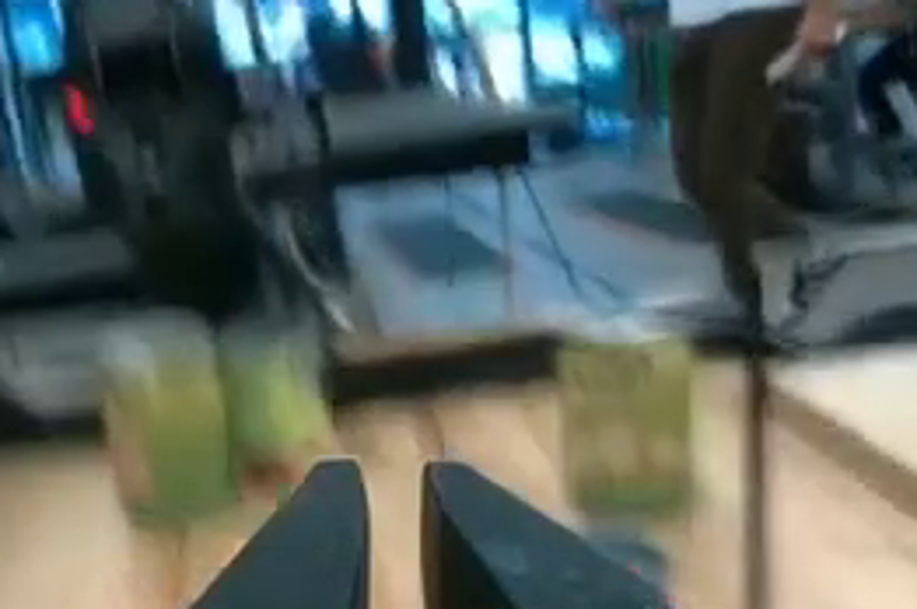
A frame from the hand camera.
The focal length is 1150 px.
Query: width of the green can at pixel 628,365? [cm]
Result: 6.3 centimeters
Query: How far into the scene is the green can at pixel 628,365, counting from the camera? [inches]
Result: 21.5 inches
